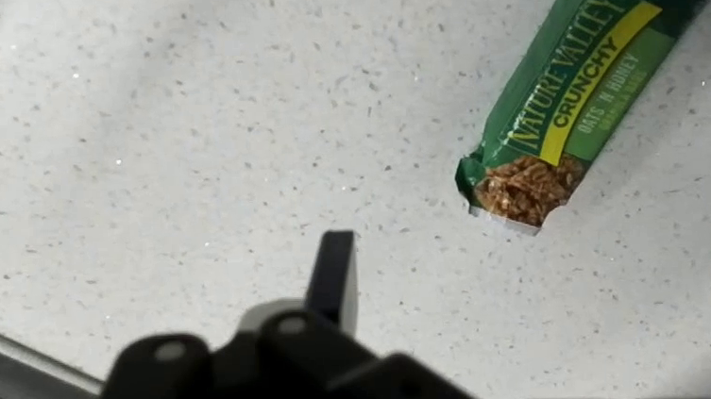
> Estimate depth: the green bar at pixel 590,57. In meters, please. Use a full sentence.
Seen from the camera, the green bar at pixel 590,57 lies at a depth of 0.222 meters.
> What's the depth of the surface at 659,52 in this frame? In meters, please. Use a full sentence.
The surface at 659,52 has a depth from the camera of 0.221 meters.
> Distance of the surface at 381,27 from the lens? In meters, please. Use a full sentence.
The distance from the camera to the surface at 381,27 is 0.247 meters.
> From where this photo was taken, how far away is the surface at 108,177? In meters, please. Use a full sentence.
In this image, the depth of the surface at 108,177 is roughly 0.293 meters.
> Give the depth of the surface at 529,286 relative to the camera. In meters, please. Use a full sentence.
The z-distance from the camera to the surface at 529,286 is 0.316 meters.
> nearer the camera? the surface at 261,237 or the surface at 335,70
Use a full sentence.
Between the surface at 335,70 and the surface at 261,237, the nearer to the camera turns out to be the surface at 335,70.
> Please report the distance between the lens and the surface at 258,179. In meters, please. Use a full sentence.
Relative to the camera, the surface at 258,179 sits at a depth of 0.289 meters.
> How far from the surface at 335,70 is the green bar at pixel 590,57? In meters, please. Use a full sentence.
Taking depth into account, the green bar at pixel 590,57 and the surface at 335,70 are 0.093 meters apart.
